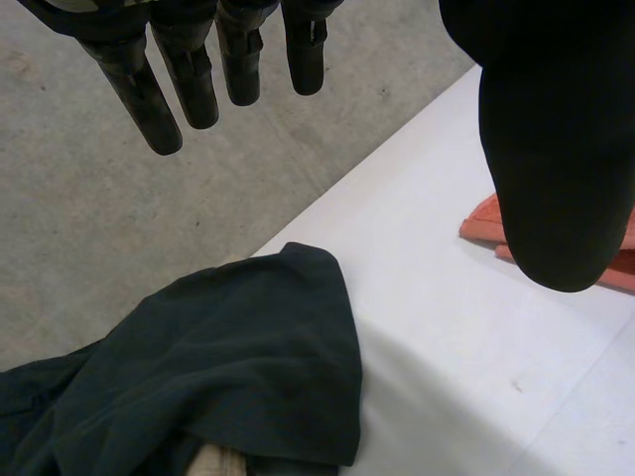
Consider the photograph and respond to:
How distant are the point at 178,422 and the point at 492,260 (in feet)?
0.794

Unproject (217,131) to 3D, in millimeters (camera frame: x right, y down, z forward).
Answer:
(-162, -177, 627)

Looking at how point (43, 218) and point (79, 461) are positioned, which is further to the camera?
point (43, 218)

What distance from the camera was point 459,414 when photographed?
21.4 centimetres

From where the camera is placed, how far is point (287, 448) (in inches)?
8.67

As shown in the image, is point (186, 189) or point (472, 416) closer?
point (472, 416)

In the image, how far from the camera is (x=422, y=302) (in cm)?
30.5

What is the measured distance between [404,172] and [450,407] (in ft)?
1.258

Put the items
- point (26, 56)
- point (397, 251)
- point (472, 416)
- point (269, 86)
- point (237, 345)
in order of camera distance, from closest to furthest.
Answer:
point (472, 416) < point (237, 345) < point (397, 251) < point (26, 56) < point (269, 86)

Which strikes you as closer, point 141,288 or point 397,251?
point 397,251

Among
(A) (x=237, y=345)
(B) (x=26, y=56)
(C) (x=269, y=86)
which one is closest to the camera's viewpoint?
(A) (x=237, y=345)

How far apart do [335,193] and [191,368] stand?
44.5cm

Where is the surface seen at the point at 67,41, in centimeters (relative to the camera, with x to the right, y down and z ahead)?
(-34.4, -27.6, 53.0)

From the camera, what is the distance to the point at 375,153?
72.0 centimetres

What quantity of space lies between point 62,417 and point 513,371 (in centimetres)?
28.2

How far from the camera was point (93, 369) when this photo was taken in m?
0.328

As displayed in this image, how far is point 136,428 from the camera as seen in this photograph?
0.212m

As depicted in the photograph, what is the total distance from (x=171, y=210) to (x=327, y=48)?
1.275ft

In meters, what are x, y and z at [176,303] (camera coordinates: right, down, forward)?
(-0.145, 0.064, 0.396)

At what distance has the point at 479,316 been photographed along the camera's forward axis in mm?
260

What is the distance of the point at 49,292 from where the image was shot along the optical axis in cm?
56.6

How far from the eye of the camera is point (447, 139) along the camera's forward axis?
547 mm

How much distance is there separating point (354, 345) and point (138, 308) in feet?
0.824
